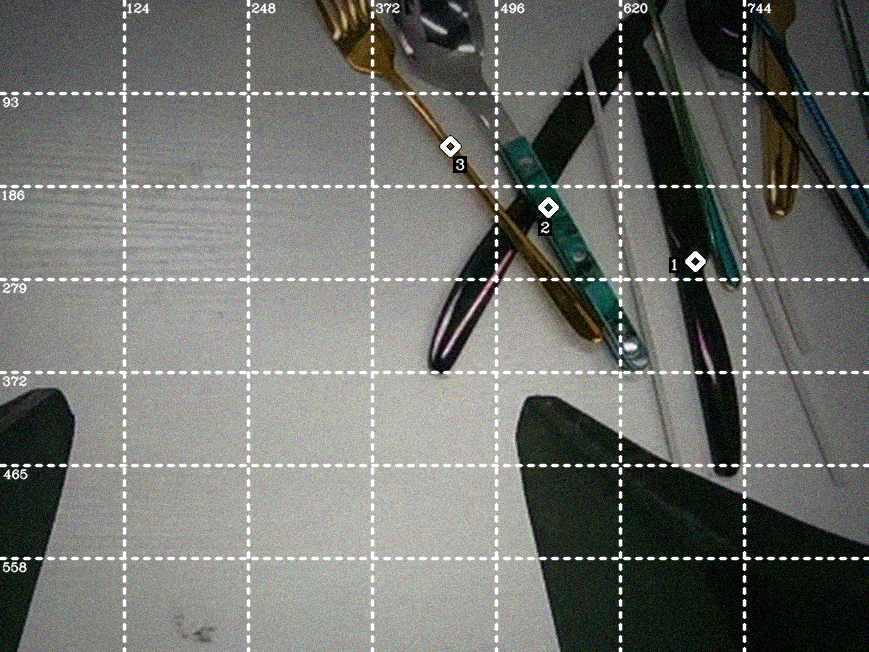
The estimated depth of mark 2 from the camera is 361 millimetres.
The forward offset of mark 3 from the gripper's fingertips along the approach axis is 211 millimetres.
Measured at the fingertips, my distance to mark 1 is 292 millimetres.
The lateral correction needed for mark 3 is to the right.
